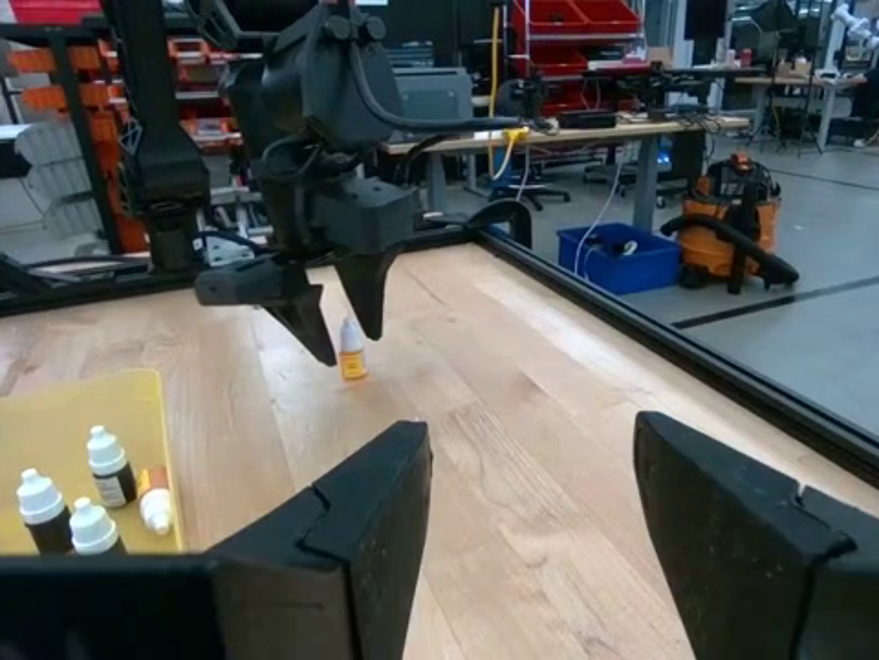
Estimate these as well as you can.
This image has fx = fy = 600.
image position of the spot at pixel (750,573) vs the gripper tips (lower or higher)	lower
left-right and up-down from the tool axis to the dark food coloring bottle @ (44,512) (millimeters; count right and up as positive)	-223, -129
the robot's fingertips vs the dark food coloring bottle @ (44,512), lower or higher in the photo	higher
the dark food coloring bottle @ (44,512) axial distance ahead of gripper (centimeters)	14.3
